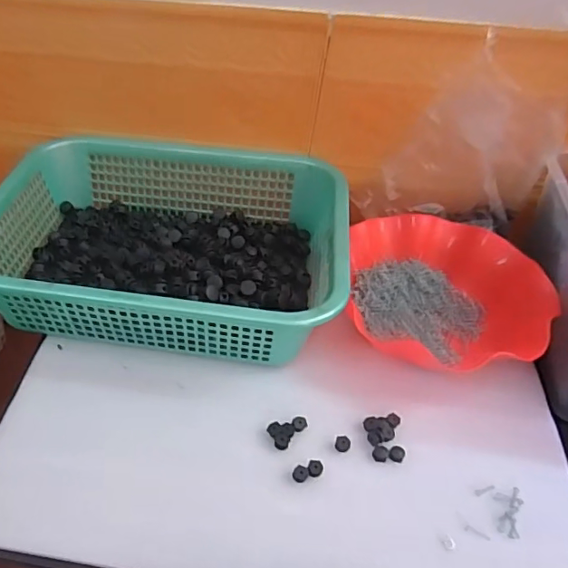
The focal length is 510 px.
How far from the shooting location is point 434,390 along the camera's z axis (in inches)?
20.58

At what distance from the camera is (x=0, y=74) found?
630mm

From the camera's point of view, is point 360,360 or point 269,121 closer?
point 360,360

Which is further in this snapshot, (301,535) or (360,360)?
(360,360)

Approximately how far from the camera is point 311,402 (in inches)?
19.29

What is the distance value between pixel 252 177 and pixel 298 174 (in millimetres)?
58

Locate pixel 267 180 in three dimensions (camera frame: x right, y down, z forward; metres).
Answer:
(-0.025, -0.127, 0.675)

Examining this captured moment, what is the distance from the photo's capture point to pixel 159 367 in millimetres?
502

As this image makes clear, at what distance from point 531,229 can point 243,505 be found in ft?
1.577

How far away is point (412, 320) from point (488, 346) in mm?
81

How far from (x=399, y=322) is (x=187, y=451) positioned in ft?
0.905

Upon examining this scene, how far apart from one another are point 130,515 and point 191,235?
0.345 meters

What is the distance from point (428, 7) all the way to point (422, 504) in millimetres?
630

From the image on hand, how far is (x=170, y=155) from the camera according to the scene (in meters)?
0.659

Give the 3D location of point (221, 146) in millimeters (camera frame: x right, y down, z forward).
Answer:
(-83, -171, 669)

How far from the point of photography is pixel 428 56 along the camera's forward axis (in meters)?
0.565

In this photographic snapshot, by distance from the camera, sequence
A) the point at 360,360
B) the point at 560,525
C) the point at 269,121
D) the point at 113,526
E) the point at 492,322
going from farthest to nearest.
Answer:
the point at 269,121 > the point at 492,322 > the point at 360,360 > the point at 560,525 > the point at 113,526

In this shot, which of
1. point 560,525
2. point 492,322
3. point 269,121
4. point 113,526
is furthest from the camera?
point 269,121

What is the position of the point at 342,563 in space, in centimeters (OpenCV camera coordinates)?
(4.8, 23.0, 40.2)

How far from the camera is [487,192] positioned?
0.623 metres

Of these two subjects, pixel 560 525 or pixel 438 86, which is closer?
pixel 560 525

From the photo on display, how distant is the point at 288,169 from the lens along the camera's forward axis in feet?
2.181

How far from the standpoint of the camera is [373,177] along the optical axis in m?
0.666
